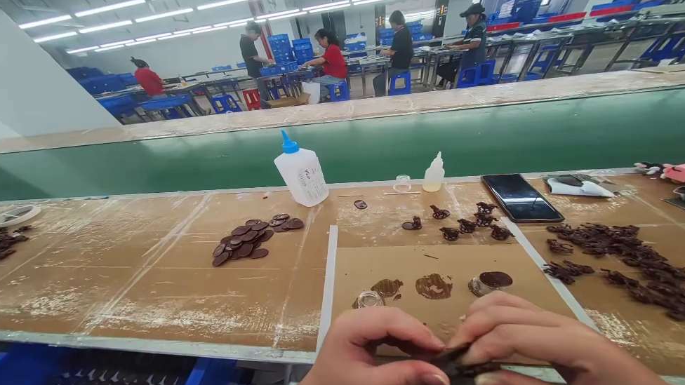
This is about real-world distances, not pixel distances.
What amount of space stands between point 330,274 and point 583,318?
12.32 inches

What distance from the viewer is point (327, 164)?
699 millimetres

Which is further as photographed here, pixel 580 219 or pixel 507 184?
pixel 507 184

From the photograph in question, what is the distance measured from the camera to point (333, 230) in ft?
1.375

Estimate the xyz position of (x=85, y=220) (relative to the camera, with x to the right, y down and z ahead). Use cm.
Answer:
(-68.0, 9.9, 56.9)

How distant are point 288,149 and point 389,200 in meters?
0.244

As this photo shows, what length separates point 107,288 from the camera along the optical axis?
0.365 m

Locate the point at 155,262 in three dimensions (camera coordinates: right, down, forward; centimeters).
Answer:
(-35.7, 17.7, 40.4)

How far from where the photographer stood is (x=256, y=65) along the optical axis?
10.945 ft

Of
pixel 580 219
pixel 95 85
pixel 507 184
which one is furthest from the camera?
pixel 95 85

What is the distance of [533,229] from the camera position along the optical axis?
1.193 ft

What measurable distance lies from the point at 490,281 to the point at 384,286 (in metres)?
0.131

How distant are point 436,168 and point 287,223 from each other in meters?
0.330

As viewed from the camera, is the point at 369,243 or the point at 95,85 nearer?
the point at 369,243

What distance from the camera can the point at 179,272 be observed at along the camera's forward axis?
1.226 feet

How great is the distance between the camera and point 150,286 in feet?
1.173

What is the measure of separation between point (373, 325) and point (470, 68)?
14.211 ft

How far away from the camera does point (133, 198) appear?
25.14 inches

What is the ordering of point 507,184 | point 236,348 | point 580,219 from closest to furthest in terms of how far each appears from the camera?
point 236,348 → point 580,219 → point 507,184

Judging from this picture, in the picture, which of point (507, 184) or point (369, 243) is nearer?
point (369, 243)

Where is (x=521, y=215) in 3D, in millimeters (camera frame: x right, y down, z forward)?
(313, 56, 391)

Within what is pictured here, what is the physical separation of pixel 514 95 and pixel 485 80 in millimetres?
3606

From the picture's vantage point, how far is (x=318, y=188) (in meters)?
0.465
